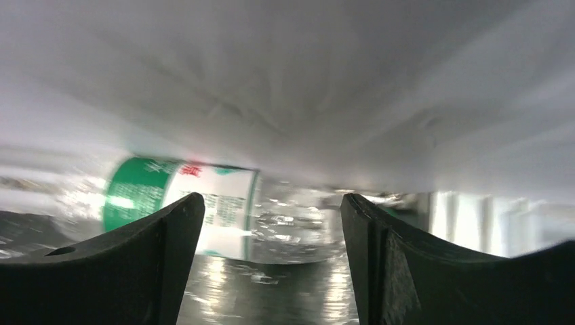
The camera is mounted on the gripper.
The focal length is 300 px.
In this picture, how far from the camera is the bottle at (272, 223)? Use a full sentence.

From the viewpoint of this photo, the bottle at (272, 223) is 20.3 centimetres away.

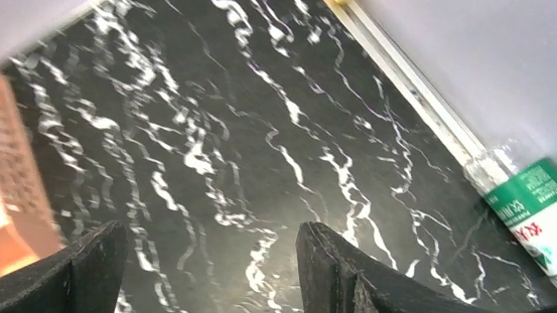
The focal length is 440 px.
In this picture, how far from the camera is the bottle at (552, 220)? Use a full sentence.

From the viewpoint of this photo, the bottle at (552, 220) is 37.2 centimetres away.

